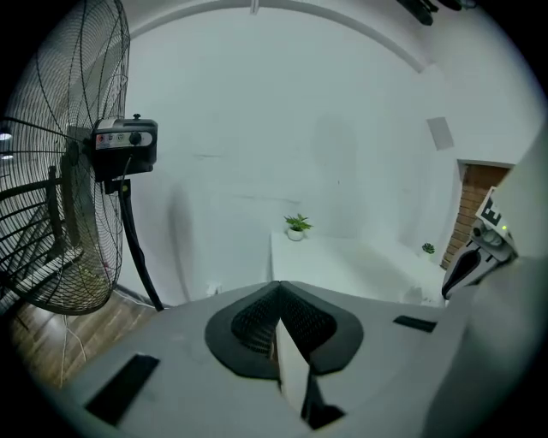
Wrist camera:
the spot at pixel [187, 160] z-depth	44.2 cm
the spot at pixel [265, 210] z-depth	52.3 cm
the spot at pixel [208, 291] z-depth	59.3 cm
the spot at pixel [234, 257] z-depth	56.9 cm
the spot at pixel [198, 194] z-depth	48.4 cm
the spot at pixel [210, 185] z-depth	47.8 cm
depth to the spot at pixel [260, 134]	44.1 cm
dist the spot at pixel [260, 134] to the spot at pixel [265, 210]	30.2 cm
